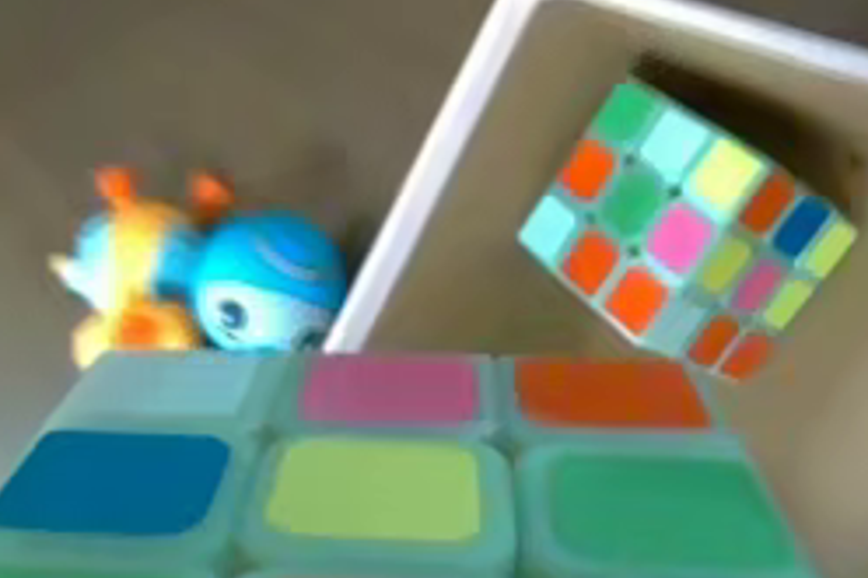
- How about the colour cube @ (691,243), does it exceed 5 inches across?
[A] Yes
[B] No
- B
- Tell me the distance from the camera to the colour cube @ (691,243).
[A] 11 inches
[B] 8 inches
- A
